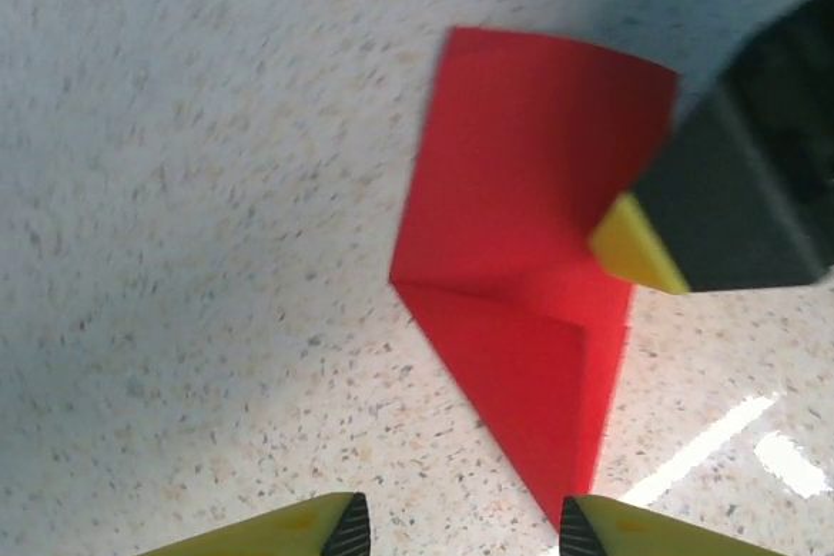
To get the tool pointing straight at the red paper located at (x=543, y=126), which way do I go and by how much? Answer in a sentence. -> Jog 3.2 centimeters right and 3.9 centimeters up.
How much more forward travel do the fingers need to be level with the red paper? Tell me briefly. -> Roughly 17.4 centimeters ahead of the tips.
